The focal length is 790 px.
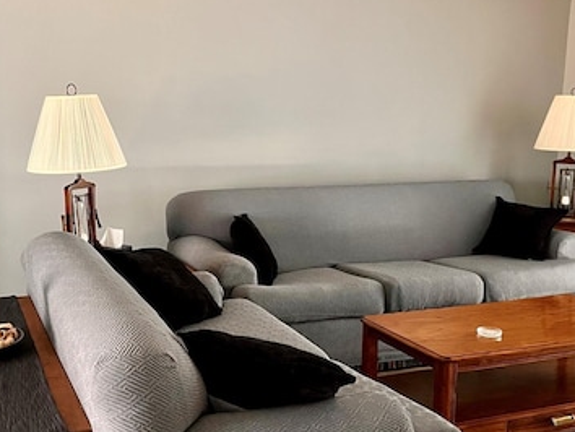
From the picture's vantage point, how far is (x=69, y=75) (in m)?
4.30

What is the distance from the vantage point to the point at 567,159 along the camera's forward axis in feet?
17.5

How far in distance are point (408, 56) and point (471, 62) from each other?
1.68 feet

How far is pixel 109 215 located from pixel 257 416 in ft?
8.85

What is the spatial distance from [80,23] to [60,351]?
259 cm

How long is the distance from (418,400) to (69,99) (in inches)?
78.2

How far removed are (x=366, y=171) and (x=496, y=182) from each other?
2.87 feet

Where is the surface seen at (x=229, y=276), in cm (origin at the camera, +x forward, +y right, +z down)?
(381, -28, 29)

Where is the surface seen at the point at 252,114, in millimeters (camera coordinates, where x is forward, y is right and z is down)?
(4765, -213, -613)

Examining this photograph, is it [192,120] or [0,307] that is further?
[192,120]

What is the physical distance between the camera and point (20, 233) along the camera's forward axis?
4332 millimetres

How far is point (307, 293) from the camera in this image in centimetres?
392

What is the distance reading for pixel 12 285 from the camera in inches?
172

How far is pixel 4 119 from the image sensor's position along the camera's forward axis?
421 cm

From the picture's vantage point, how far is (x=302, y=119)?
4908mm

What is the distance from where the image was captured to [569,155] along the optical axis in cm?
548

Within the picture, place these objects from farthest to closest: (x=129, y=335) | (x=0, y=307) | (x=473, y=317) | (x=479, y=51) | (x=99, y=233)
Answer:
(x=479, y=51)
(x=99, y=233)
(x=473, y=317)
(x=0, y=307)
(x=129, y=335)

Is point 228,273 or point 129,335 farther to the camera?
point 228,273

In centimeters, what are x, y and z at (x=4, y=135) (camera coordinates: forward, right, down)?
(422, -154, -44)

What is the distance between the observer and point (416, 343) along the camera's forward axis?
10.6 ft

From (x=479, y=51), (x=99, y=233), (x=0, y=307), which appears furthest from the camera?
(x=479, y=51)

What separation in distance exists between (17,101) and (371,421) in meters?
2.96

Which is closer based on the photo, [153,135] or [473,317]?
[473,317]
